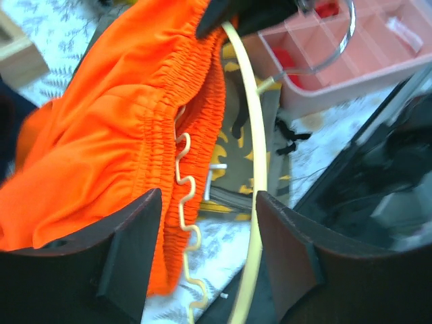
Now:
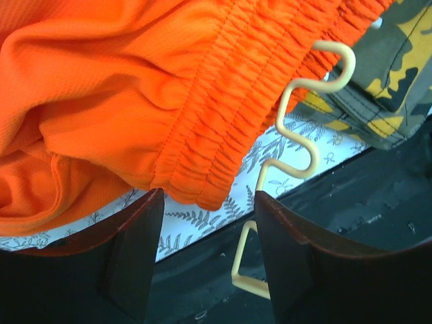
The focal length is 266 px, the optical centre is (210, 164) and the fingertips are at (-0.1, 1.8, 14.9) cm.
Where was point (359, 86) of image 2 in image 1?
[235, 191]
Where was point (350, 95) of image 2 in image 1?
[233, 197]
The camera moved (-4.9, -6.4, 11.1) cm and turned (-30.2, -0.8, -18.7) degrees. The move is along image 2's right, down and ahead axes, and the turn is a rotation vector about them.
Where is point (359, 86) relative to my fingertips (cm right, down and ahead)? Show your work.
In image 1: (235, 191)
Lens distortion: small
Without the rotation = (235, 191) rotated by (30.2, 0.8, 18.7) degrees = (255, 54)
Shift in x = 255 - 359 = -104 px
Pixels from centre = 255 - 210 = 45 px
Depth = (focal length × move right - pixels from centre × move ahead) / shift = (266 × (-4.9) - 45 × 11.1) / (-104) = (-1303.4 - 499.5) / (-104) = -1802.9 / (-104) = 17.3 cm
Right of the camera ≈ 9.8 cm
Down from the camera ≈ -5.2 cm
From the fingertips = (right, down, depth) - fingertips = (9.8, -5.2, 17.3) - (-0.1, 1.8, 14.9) = (9.9, -7.0, 2.4) cm
Between the fingers? no
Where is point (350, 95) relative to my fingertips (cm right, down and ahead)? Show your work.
In image 1: (233, 197)
Lens distortion: small
Without the rotation = (233, 197) rotated by (30.2, 0.8, 18.7) degrees = (250, 60)
Shift in x = 250 - 350 = -100 px
Pixels from centre = 250 - 210 = 40 px
Depth = (focal length × move right - pixels from centre × move ahead) / shift = (266 × (-4.9) - 40 × 11.1) / (-100) = (-1303.4 - 444) / (-100) = -1747.4 / (-100) = 17.5 cm
Right of the camera ≈ 9.4 cm
Down from the camera ≈ -4.6 cm
From the fingertips = (right, down, depth) - fingertips = (9.4, -4.6, 17.5) - (-0.1, 1.8, 14.9) = (9.5, -6.4, 2.6) cm
Between the fingers? no
